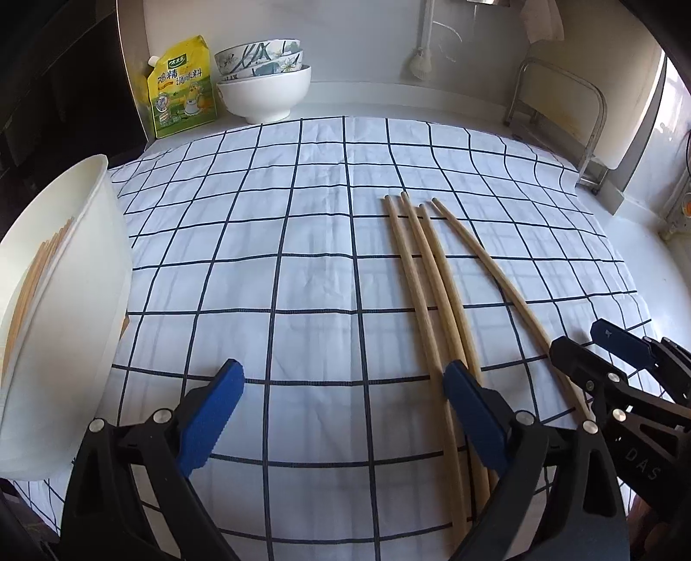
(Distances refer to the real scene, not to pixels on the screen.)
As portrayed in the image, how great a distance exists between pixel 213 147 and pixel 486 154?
12.34 inches

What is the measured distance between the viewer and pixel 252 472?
9.2 centimetres

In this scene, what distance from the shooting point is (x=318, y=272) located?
155mm

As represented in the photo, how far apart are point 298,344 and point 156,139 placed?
0.483 meters

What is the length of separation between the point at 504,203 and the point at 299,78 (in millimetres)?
286

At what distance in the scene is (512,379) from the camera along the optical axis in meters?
0.118

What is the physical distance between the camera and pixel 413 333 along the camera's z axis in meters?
0.135

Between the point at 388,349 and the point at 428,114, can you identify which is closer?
the point at 388,349

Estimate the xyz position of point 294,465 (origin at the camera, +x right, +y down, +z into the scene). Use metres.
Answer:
(-0.022, 0.077, 0.096)

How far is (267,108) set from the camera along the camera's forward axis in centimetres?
27.9

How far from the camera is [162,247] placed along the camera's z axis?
0.553 feet

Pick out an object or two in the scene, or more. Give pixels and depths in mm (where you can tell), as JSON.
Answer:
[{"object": "yellow pouch", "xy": [182, 86]}, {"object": "checked cloth", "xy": [281, 259], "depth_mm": 160}, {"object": "white basin", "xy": [82, 302]}]

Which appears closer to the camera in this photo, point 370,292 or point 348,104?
point 370,292

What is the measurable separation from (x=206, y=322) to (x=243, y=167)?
0.169 m

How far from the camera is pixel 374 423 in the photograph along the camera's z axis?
10.9cm

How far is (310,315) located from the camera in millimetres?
139

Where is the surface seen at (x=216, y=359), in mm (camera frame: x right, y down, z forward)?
(-67, 36, 122)

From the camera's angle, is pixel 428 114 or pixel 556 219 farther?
pixel 428 114
